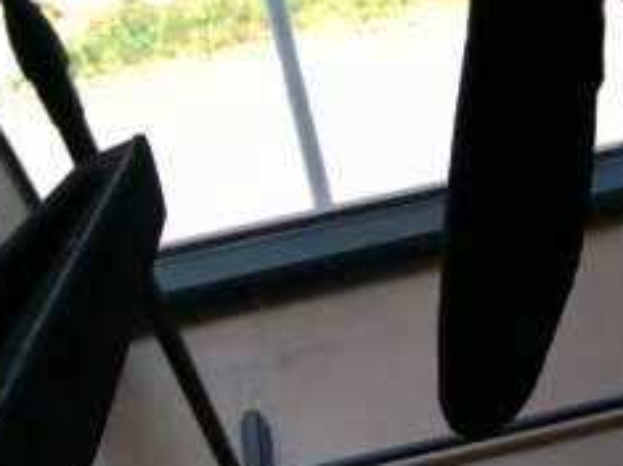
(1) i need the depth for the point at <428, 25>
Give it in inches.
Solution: 52.0 inches
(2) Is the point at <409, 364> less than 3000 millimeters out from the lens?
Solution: yes
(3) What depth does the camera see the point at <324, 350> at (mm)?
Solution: 1385 millimeters
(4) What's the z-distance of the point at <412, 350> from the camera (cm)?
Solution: 135.2 centimeters
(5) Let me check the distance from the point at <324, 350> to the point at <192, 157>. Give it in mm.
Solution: 381 millimeters
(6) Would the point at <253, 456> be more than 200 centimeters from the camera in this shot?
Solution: no
